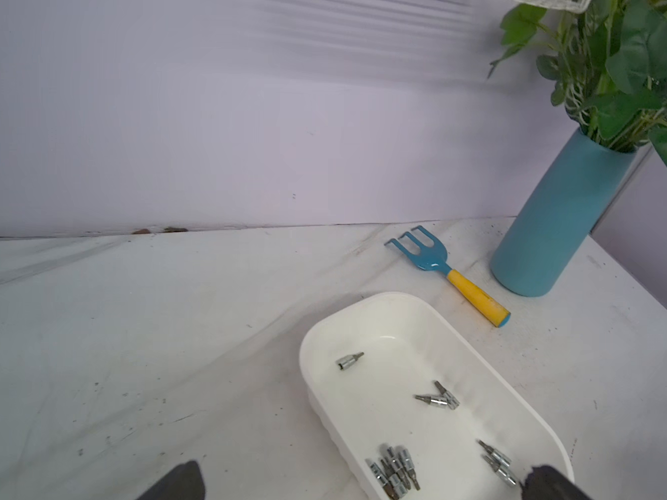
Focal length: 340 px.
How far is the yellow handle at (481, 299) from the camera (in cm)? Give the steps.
Real span ≈ 10.4 cm
Opposite edges: (451, 269), (506, 323)
Apparent span = √((506 - 451)² + (323 - 269)²) = 77 px
Distance = focal length × real span / apparent span = 340 × 10.4 / 77 = 45.9 cm
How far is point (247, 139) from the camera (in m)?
0.430
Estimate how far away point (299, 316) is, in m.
0.422
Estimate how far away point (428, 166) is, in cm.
53.2
